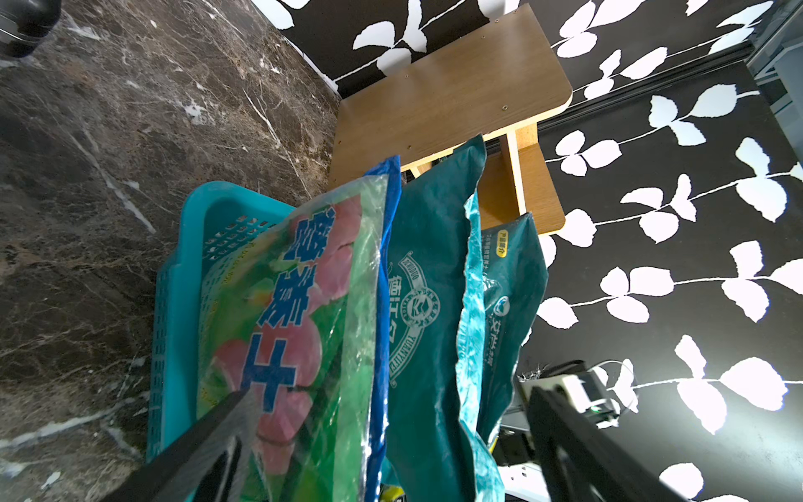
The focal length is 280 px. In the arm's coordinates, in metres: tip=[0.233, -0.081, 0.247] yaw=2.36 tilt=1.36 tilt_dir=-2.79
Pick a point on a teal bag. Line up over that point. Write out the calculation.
Teal bag: pixel (514, 265)
Spot straight below the gripper: (339, 407)
Offset right in the image ~ 0.143 m
Offset up in the image ~ 0.114 m
Image right, in the arm's axes = (cos(yaw), sin(yaw)) = (cos(2.36), sin(2.36)) = (-0.710, 0.704)
Image up, in the arm's axes = (-sin(yaw), cos(yaw)) = (-0.704, -0.710)
Move = offset right * image right + offset up * image up = 0.143 * (-0.710, 0.704) + 0.114 * (-0.704, -0.710) = (-0.182, 0.020) m
Goal = tip + move = (0.233, -0.081) + (-0.182, 0.020) = (0.051, -0.061) m
Distance to move = sqrt((-0.182)**2 + 0.020**2) = 0.183 m
Lined up before moving (within 0.02 m)? 0.183 >= 0.02, so no
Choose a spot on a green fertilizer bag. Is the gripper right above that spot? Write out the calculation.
Green fertilizer bag: pixel (444, 466)
Spot straight below the gripper: (339, 407)
Offset right in the image ~ 0.055 m
Offset up in the image ~ -0.017 m
Image right, in the arm's axes = (cos(yaw), sin(yaw)) = (cos(2.36), sin(2.36)) = (-0.710, 0.704)
Image up, in the arm's axes = (-sin(yaw), cos(yaw)) = (-0.704, -0.710)
Move = offset right * image right + offset up * image up = 0.055 * (-0.710, 0.704) + (-0.017) * (-0.704, -0.710) = (-0.027, 0.051) m
Goal = tip + move = (0.233, -0.081) + (-0.027, 0.051) = (0.206, -0.030) m
Distance to move = sqrt((-0.027)**2 + 0.051**2) = 0.058 m
Lined up (within 0.02 m)? 0.058 >= 0.02, so no
